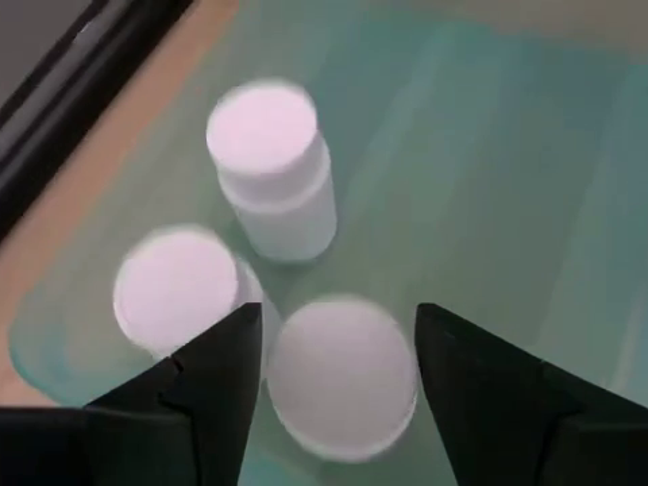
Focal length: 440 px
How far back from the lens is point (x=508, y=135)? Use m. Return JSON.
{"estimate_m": 0.214}

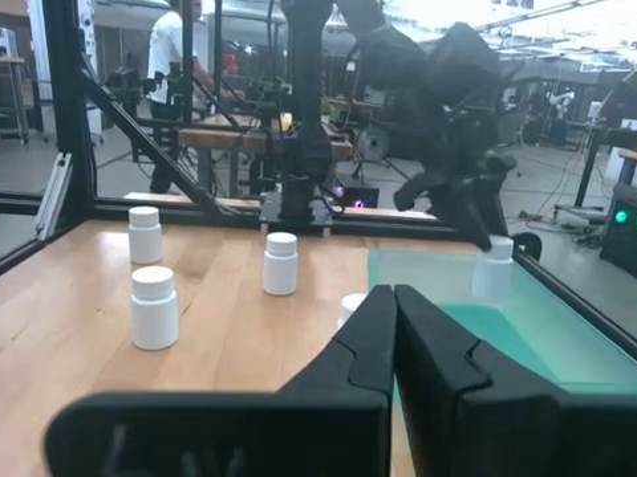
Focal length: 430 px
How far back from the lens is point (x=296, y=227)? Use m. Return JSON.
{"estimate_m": 0.729}

